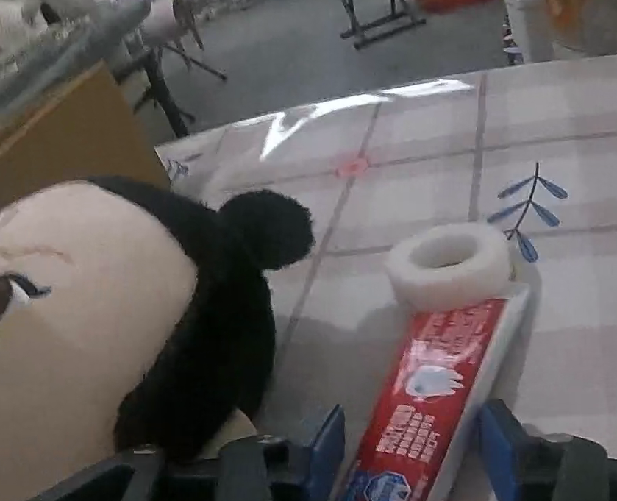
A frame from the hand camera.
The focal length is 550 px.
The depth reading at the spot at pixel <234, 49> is 2.6m.
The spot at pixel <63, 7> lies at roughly 1.3m from the camera.
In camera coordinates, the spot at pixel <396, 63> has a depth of 1.6m.
